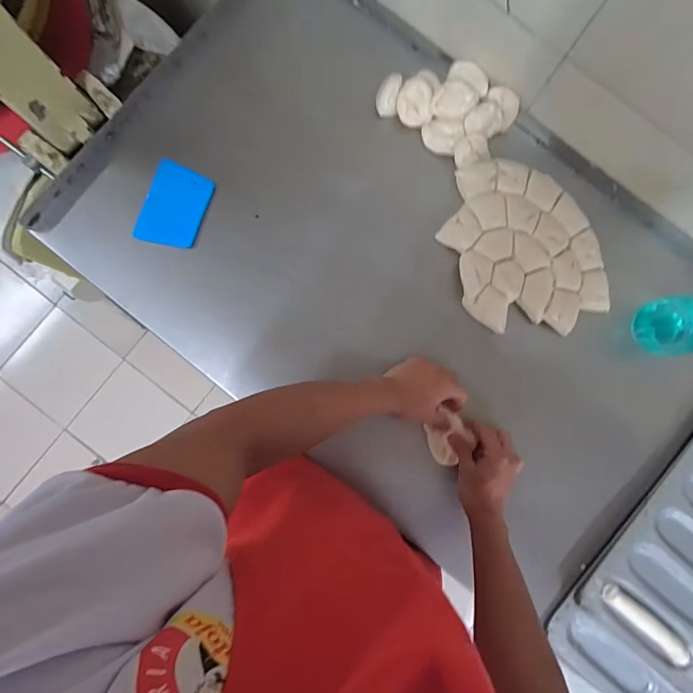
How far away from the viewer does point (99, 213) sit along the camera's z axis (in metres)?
0.61

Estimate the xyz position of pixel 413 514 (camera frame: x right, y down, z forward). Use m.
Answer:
(0.101, 0.254, 0.628)

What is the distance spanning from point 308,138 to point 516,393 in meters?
0.48

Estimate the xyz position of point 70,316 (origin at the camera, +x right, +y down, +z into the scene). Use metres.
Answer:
(-0.927, -0.102, 1.394)

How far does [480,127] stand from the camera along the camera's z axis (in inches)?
24.59

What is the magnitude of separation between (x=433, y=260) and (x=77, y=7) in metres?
0.80

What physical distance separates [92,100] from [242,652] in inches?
28.60

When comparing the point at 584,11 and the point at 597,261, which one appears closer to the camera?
the point at 584,11

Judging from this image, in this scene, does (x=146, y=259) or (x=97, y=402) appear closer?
(x=146, y=259)

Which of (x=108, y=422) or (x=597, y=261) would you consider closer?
(x=597, y=261)

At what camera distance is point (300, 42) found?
0.65 m

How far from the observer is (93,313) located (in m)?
1.38

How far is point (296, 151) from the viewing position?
59.3 centimetres

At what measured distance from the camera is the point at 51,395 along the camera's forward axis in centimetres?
141.6

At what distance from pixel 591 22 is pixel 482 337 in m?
0.40

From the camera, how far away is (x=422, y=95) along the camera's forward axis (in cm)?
62.2

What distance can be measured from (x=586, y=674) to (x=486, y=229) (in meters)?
0.64

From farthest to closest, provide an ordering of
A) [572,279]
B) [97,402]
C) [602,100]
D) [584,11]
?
[97,402] > [572,279] > [602,100] > [584,11]

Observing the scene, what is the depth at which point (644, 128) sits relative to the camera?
0.53 m

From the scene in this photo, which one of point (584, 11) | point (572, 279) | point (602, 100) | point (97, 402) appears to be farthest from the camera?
point (97, 402)

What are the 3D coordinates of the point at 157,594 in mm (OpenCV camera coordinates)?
(-83, 109, 182)

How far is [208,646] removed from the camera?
0.607ft

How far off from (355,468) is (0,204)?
75.1cm
